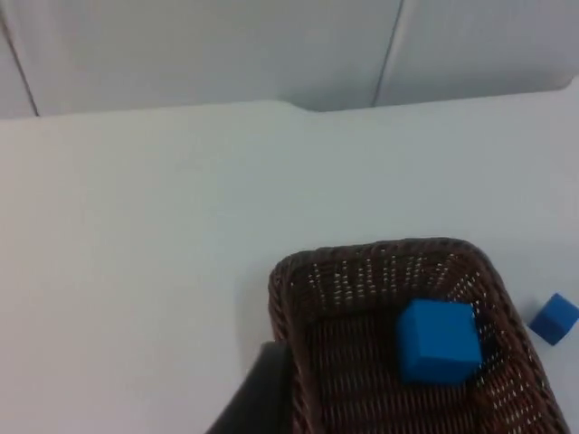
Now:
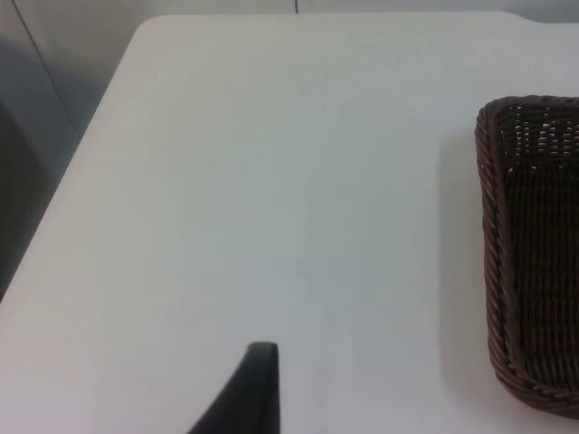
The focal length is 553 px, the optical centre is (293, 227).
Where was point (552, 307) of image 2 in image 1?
out of view
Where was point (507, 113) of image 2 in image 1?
[299, 273]
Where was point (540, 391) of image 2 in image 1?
out of view
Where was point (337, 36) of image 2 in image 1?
[95, 148]
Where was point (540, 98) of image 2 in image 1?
[330, 250]
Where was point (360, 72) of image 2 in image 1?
[130, 201]
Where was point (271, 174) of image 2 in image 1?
[32, 379]
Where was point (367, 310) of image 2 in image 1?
out of view
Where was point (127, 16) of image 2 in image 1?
out of view
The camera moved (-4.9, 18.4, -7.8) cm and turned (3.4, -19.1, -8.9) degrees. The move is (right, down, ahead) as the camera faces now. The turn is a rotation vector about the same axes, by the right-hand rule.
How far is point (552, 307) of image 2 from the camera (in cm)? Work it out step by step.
Match in image 1: out of view, so can't triangulate
Depth ~ 44.6 cm
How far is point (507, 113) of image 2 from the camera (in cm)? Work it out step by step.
Match in image 1: (299, 273)
Lens distortion: small
Corrected for the turn = (299, 273) rotated by (-3.4, 19.1, 8.9) degrees = (481, 326)
Shift in y = 326 - 113 = 213 px
Pixels from centre = 326 - 227 = 99 px
Depth = (focal length * move down - pixels from centre * move ahead) / shift = (553 * 18.4 - 99 * (-7.8)) / 213 = (10175.2 - (-772.2)) / 213 = 10947.4 / 213 = 51.4 cm
